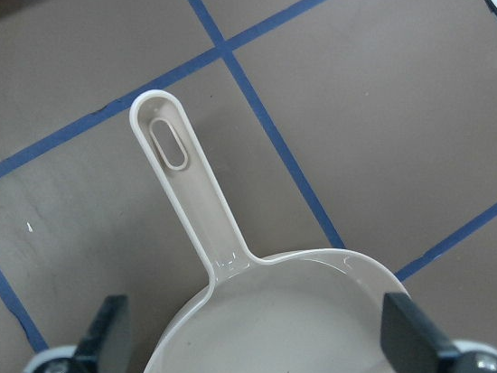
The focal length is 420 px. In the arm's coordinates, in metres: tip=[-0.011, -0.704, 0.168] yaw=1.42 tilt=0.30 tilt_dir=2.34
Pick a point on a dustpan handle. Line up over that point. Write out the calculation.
Dustpan handle: at (158, 119)
Going straight down, the gripper lands at: (208, 255)
Offset right in the picture: about -0.035 m
Offset up in the picture: about 0.101 m
Picture right, in the arm's axes = (cos(yaw), sin(yaw)) = (cos(1.42), sin(1.42)) = (0.150, 0.989)
Picture up, in the arm's axes = (-sin(yaw), cos(yaw)) = (-0.989, 0.150)
Move = offset right * picture right + offset up * picture up = -0.035 * (0.150, 0.989) + 0.101 * (-0.989, 0.150) = (-0.105, -0.019) m
Target = tip + move = (-0.011, -0.704) + (-0.105, -0.019) = (-0.116, -0.723) m
Length of the move = sqrt((-0.105)^2 + (-0.019)^2) = 0.107 m
Already lined up (within 0.02 m)? 0.107 >= 0.02, so no
